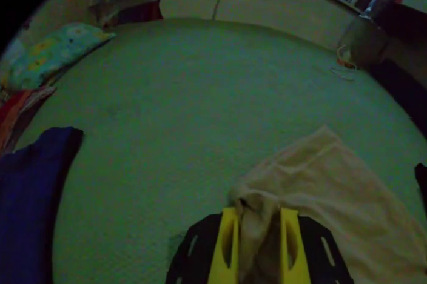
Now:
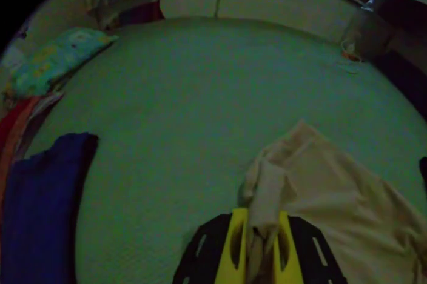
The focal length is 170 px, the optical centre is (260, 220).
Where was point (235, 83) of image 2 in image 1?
[247, 85]
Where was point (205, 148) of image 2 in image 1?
[225, 151]
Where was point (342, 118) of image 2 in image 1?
[350, 126]
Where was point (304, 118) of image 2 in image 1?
[317, 125]
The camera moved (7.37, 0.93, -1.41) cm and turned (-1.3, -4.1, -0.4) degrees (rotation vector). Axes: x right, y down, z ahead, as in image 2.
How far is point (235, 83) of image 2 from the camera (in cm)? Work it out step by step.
Same point in image 1: (247, 85)
Lens distortion: too large to triangulate
Estimated depth ≈ 44.2 cm
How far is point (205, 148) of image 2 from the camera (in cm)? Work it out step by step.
Same point in image 1: (225, 151)
Lens distortion: too large to triangulate
Estimated depth ≈ 34.2 cm
